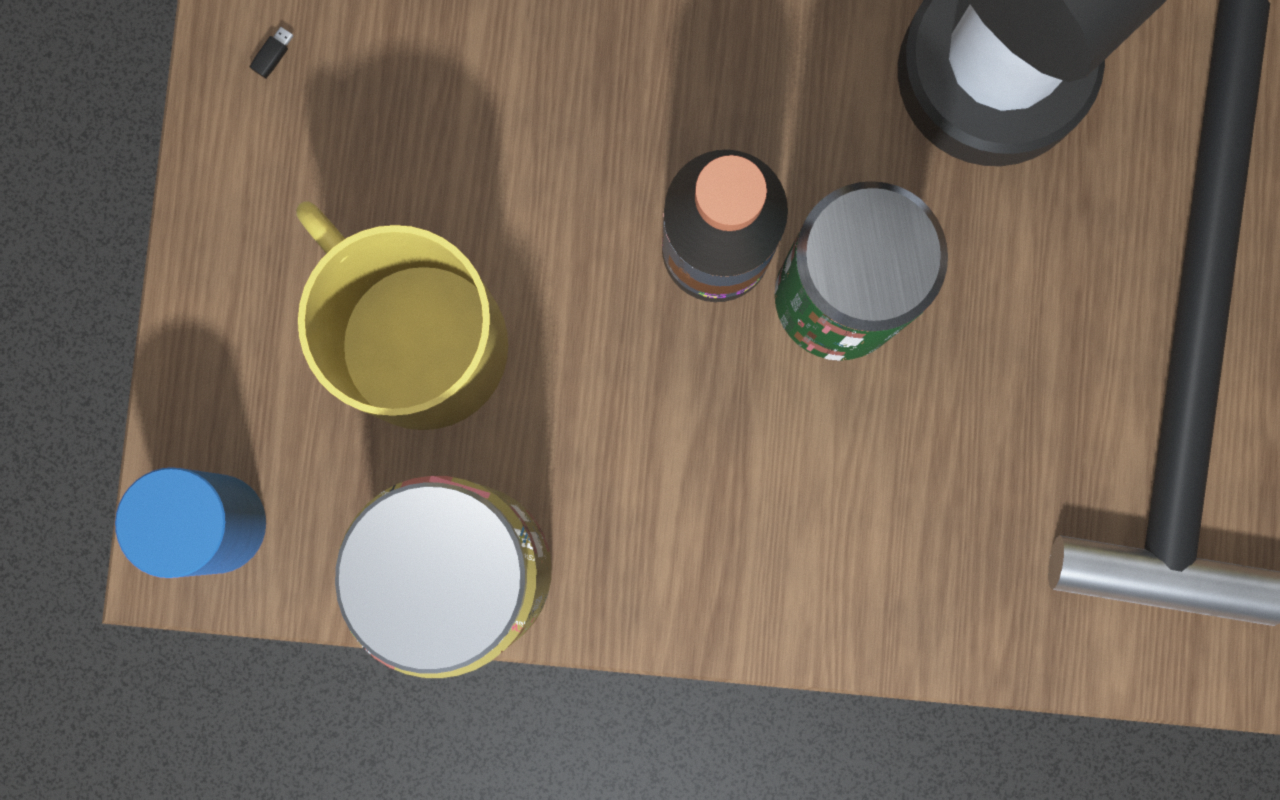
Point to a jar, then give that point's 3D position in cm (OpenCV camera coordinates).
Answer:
(441, 575), at (-8.2, 7.3, 65.2)

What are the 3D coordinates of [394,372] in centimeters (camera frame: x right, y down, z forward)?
(-12.4, -1.4, 79.4)

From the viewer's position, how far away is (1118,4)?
23.68 inches

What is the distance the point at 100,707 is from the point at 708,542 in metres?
1.110

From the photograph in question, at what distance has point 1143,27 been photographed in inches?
31.99

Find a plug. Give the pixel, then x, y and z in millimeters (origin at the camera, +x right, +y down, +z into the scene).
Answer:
[271,53], at (-189, -178, 805)

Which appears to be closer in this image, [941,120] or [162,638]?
[941,120]

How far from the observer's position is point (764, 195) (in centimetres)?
66.8

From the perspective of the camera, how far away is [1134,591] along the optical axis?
2.506 ft

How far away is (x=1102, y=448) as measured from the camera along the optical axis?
31.25 inches

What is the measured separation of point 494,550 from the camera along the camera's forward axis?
65.2 centimetres

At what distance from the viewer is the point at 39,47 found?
1743 mm

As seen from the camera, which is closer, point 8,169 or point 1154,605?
point 1154,605

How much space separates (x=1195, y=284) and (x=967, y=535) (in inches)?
6.59

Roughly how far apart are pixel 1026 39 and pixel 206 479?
0.407m

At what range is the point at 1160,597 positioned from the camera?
764mm

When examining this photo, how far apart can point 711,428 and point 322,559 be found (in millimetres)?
207

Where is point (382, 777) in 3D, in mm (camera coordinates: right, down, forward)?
(-274, 402, 1673)

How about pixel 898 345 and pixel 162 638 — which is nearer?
pixel 898 345
